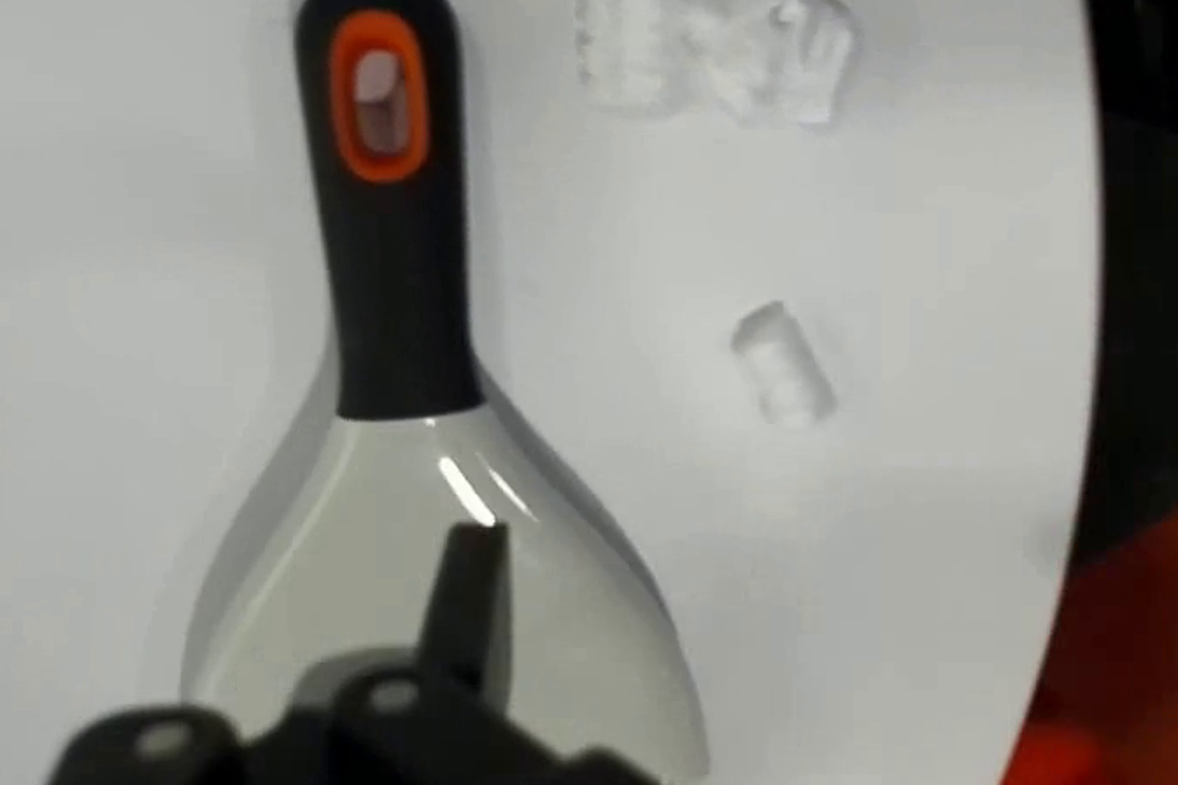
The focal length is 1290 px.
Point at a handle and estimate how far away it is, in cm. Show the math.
Position in the image: (379, 14)
Opposite edges: (318, 200), (463, 186)
Apparent size = sqrt((463 - 318)**2 + (200 - 186)**2) = 146 px
True size ~ 3.4 cm
Depth = focal length * true size / apparent size = 1290 * 3.4 / 146 = 30.0 cm
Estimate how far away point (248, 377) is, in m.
0.327
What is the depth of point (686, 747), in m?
0.381
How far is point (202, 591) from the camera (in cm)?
34.8
